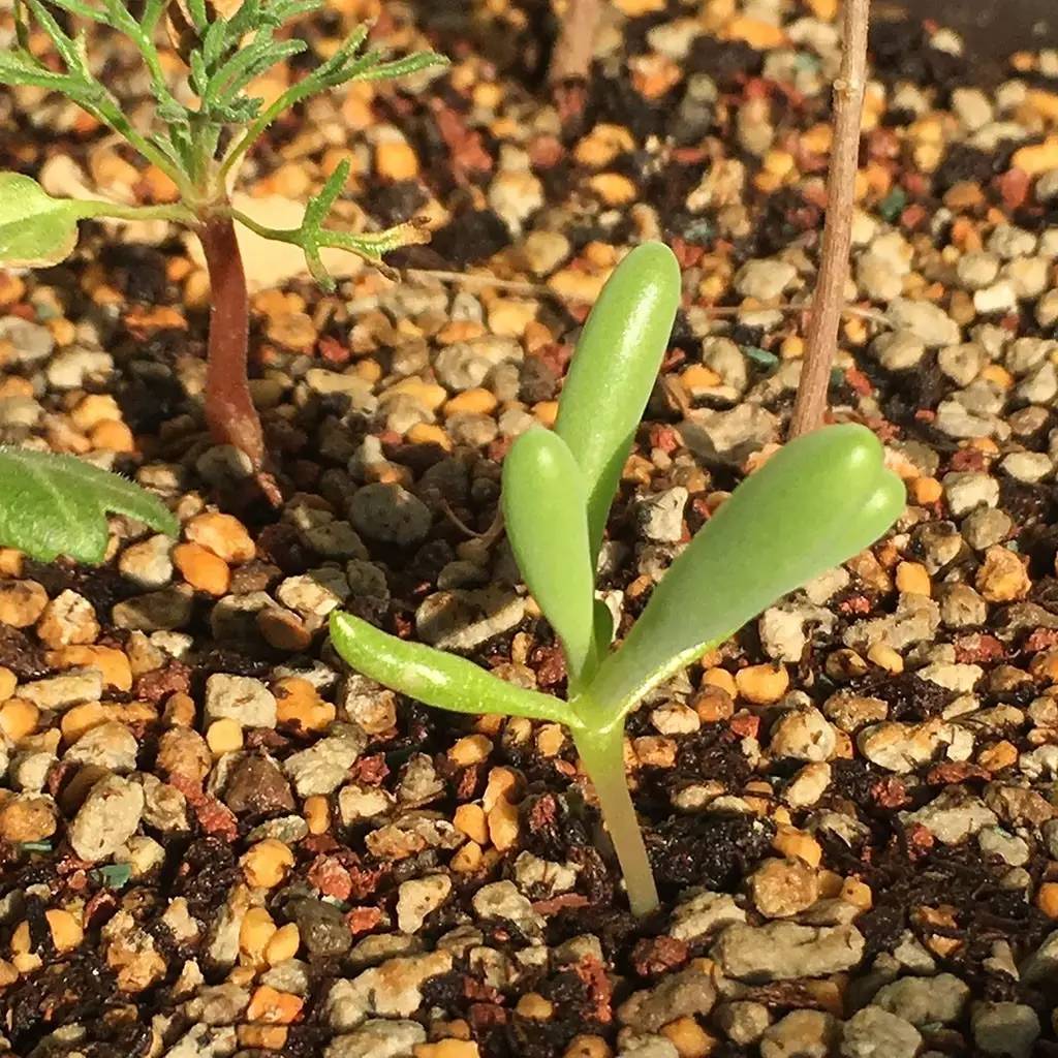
> checking depth order, the green succulent leaf @ (618, 372) or the tan pebble @ (95, 660) nearer the camera?
The green succulent leaf.
> checking depth order, the brown stick @ (228, 344) or the pale green stem @ (619, 812) nearer the camera?
The pale green stem.
> What does the brown stick @ (228, 344) measure lengthwise?
15 mm.
> Next: overall length of the green succulent leaf @ (618, 372).
16 mm.
